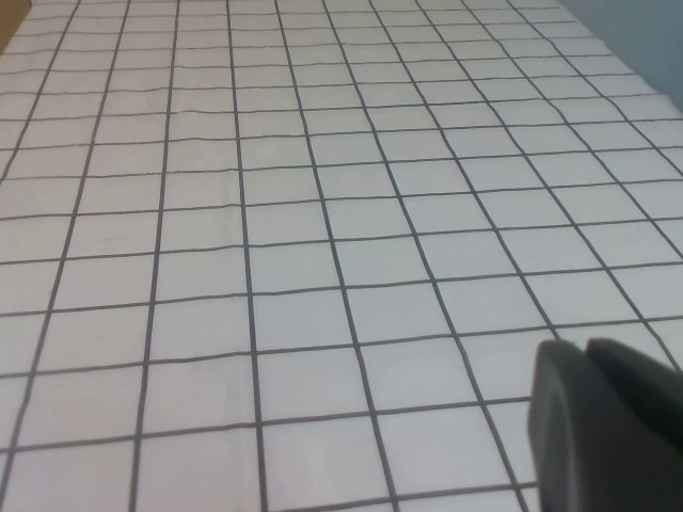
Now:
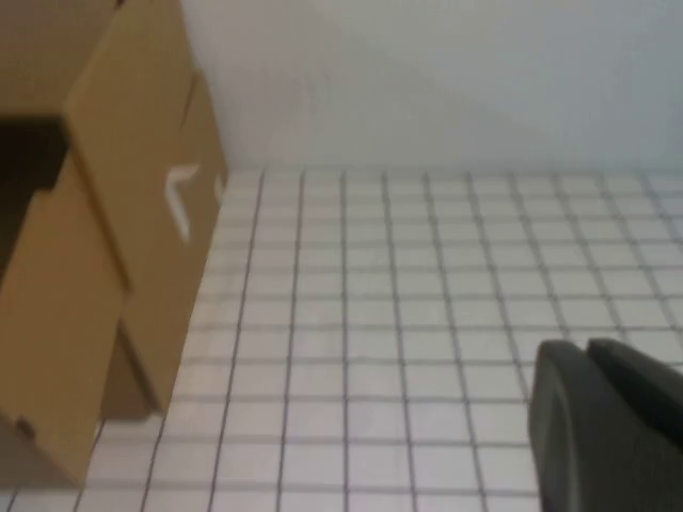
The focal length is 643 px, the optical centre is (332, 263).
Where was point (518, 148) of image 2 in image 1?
out of view
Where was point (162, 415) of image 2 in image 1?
out of view
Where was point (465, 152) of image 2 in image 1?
out of view
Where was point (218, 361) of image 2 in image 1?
[8, 122]
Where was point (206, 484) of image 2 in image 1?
out of view
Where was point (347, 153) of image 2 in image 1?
out of view
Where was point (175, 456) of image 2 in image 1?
out of view
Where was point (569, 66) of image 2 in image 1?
out of view
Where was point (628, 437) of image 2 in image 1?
on the gripper
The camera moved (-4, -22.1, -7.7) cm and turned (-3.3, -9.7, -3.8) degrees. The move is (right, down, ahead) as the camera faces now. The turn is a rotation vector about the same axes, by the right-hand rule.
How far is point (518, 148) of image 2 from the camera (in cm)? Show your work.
Match in image 1: out of view, so can't triangulate
Estimated depth ≈ 71.5 cm
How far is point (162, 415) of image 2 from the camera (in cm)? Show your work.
Match in image 1: out of view, so can't triangulate
Estimated depth ≈ 51.3 cm
